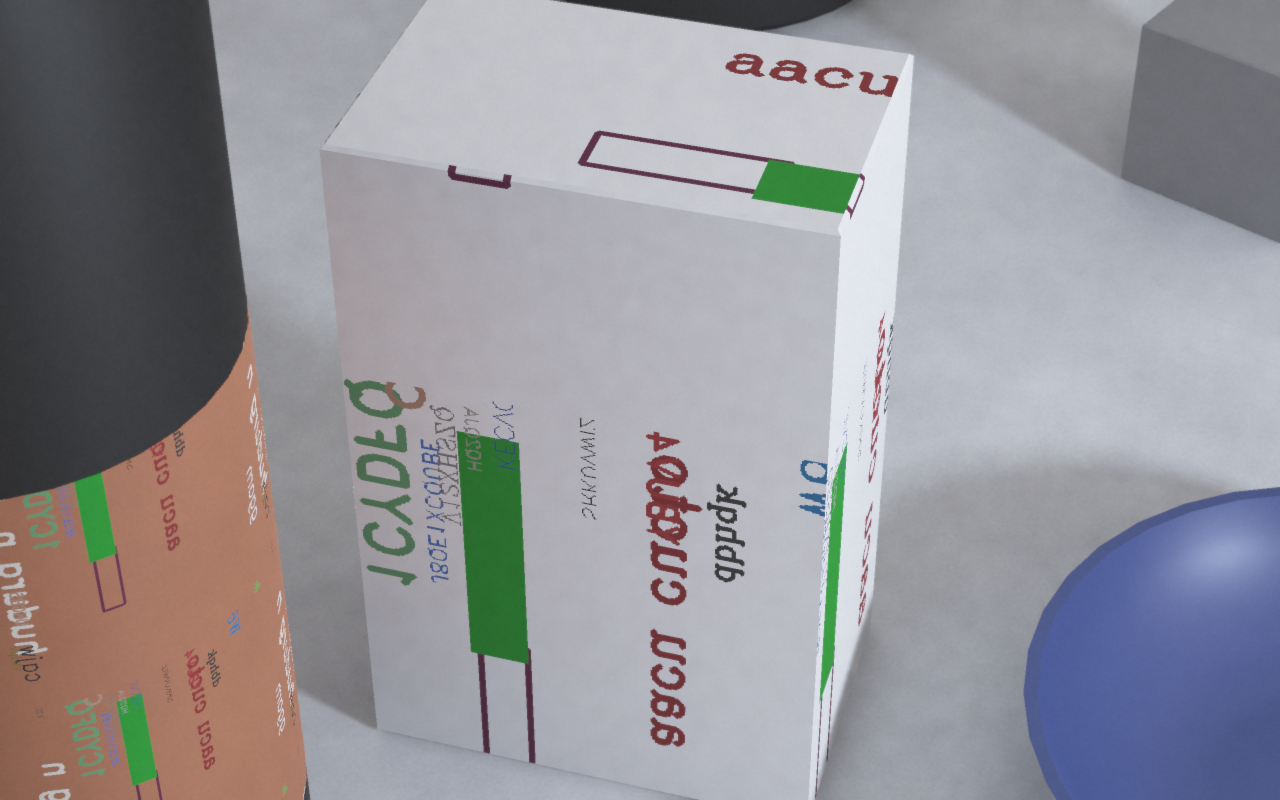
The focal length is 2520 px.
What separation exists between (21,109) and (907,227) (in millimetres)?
399

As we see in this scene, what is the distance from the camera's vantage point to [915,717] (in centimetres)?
57.3

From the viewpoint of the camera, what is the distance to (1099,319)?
68.9 centimetres

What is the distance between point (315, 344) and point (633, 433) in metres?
0.21

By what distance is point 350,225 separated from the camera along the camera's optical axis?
1.577 ft

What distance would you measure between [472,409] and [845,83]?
0.10 metres

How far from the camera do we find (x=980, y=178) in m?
0.74

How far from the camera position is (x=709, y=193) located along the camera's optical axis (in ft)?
1.50

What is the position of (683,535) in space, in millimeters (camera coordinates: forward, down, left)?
(505, 27, -9)

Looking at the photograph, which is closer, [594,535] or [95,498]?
[95,498]

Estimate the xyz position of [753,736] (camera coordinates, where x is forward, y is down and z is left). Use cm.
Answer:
(53.6, 7.1, -2.4)

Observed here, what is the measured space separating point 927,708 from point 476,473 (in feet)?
0.43

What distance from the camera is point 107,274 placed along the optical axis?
38.4 centimetres

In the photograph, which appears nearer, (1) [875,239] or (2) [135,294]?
(2) [135,294]

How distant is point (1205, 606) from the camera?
1.903ft

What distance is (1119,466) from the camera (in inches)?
25.23

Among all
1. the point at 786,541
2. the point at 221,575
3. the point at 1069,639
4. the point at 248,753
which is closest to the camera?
the point at 221,575
